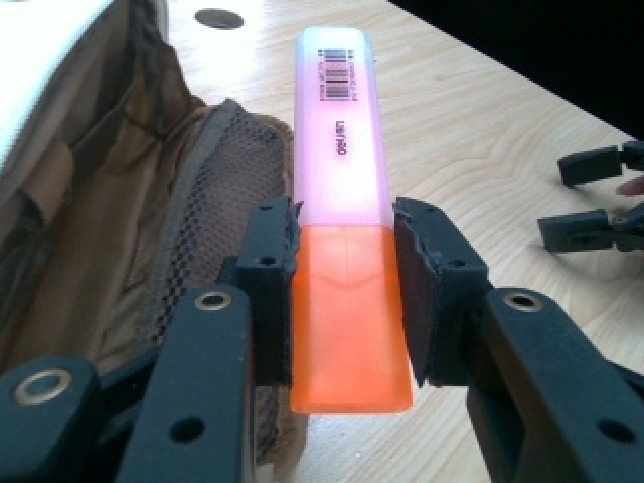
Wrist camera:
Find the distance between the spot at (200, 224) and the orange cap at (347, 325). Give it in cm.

11.8

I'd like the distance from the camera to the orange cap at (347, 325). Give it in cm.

8.2

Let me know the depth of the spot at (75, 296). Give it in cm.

19.6

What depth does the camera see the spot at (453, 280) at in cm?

7.8

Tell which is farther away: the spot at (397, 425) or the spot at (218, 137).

spot at (218, 137)

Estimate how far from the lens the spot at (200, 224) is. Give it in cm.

18.3

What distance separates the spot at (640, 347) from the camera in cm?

25.5

